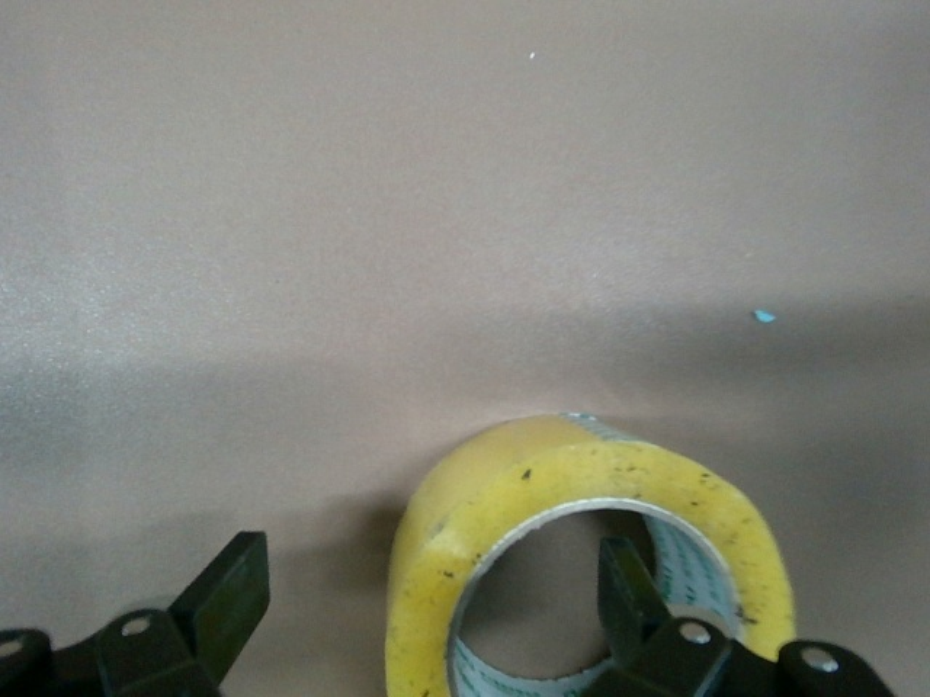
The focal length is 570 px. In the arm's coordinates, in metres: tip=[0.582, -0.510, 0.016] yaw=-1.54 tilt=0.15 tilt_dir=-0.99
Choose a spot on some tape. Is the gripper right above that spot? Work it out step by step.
Tape: at (580, 487)
Where the gripper would land: (434, 567)
Offset right in the picture ≈ 0.035 m
Offset up in the picture ≈ 0.029 m
Picture right, in the arm's axes = (cos(yaw), sin(yaw)) = (cos(-1.54), sin(-1.54)) = (0.031, -1.000)
Picture up, in the arm's axes = (-sin(yaw), cos(yaw)) = (1.000, 0.031)
Move = offset right × picture right + offset up × picture up = 0.035 × (0.031, -1.000) + 0.029 × (1.000, 0.031) = (0.030, -0.034) m
Target = tip + move = (0.582, -0.510) + (0.030, -0.034) = (0.612, -0.544) m
Distance to move = √(0.030² + (-0.034)²) = 0.045 m
Lined up (within 0.02 m)? 0.045 ≥ 0.02, so no
